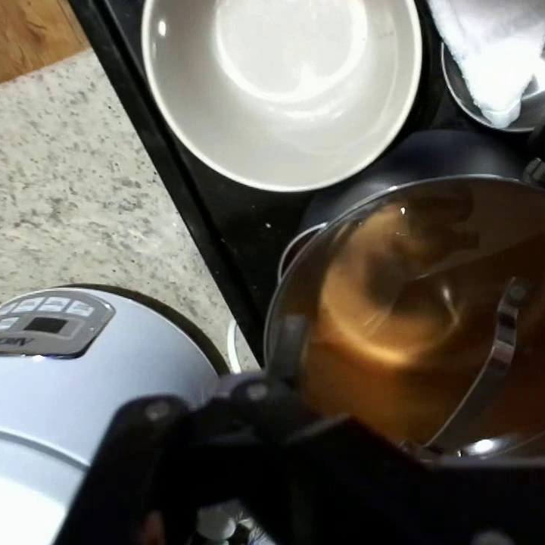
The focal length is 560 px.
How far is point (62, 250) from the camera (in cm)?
51.5
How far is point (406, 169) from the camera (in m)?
0.320
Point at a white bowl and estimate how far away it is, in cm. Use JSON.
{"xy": [281, 76], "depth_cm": 38.1}
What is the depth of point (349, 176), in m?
0.345
